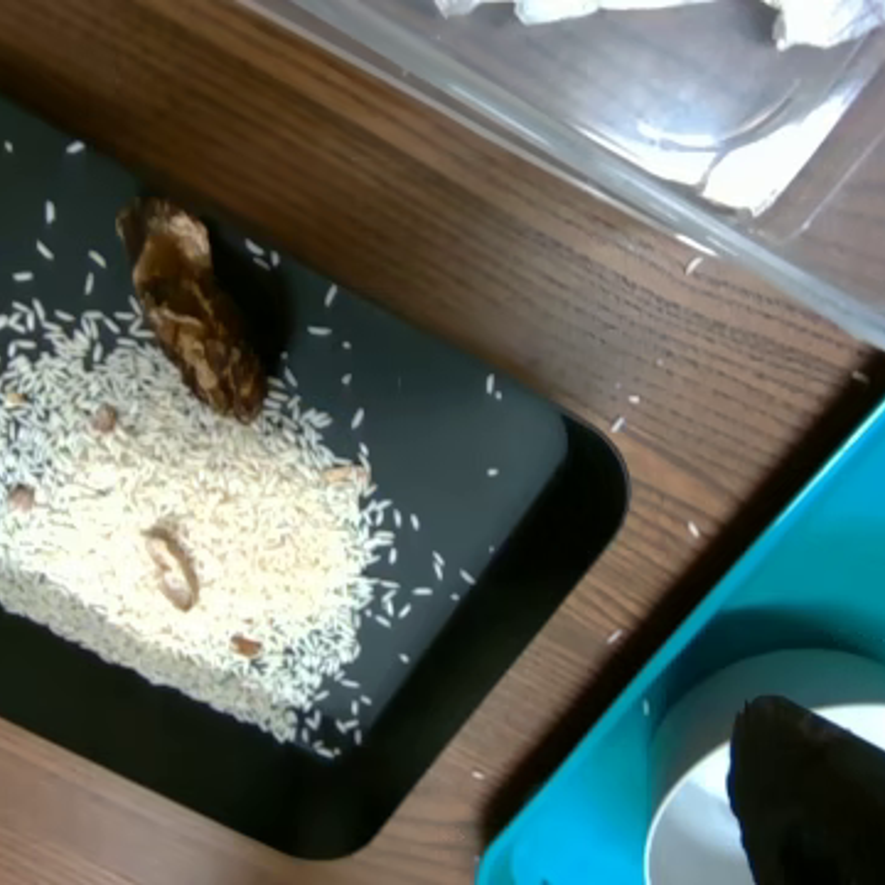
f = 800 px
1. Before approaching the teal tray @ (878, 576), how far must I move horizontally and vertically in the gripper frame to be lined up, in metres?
right 0.174 / down 0.082
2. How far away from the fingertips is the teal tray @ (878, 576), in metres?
0.241
